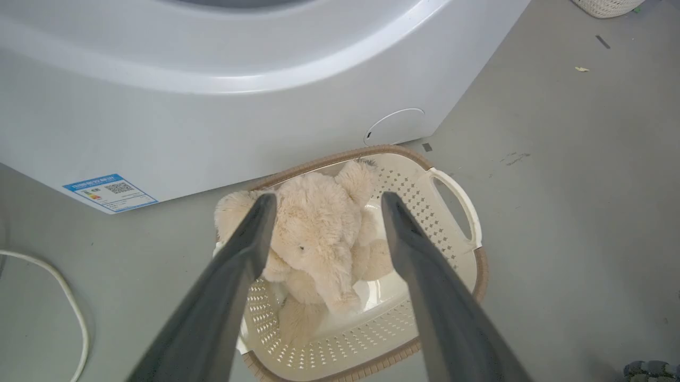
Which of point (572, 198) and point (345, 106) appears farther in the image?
point (572, 198)

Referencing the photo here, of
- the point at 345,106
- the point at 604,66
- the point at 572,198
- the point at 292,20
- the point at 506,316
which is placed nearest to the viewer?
the point at 292,20

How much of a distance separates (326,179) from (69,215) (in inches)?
18.44

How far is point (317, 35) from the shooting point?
0.889 ft

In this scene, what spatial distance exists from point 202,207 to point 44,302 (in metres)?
0.277

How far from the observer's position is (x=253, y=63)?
0.900ft

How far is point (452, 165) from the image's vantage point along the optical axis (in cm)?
56.6

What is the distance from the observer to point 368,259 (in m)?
0.420

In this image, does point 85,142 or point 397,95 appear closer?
point 85,142

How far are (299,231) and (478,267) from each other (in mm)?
234

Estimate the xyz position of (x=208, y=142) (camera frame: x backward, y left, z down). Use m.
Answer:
(-0.337, 0.167, -0.074)

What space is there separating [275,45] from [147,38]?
113mm

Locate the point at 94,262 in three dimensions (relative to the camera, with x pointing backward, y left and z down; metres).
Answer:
(-0.415, 0.399, 0.105)

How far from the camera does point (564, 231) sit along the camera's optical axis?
52.3 centimetres

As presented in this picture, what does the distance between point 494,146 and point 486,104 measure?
120 millimetres

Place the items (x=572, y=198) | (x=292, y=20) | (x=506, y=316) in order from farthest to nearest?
(x=572, y=198)
(x=506, y=316)
(x=292, y=20)

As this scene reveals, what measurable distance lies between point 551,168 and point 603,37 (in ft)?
2.023

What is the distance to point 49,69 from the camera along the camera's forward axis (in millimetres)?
201

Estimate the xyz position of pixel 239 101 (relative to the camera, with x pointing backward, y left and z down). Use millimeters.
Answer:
(-292, 109, -111)

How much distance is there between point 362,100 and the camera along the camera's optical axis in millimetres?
360

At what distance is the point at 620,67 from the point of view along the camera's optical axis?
746 millimetres

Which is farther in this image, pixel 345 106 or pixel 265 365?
pixel 345 106

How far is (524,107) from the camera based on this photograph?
2.122 ft
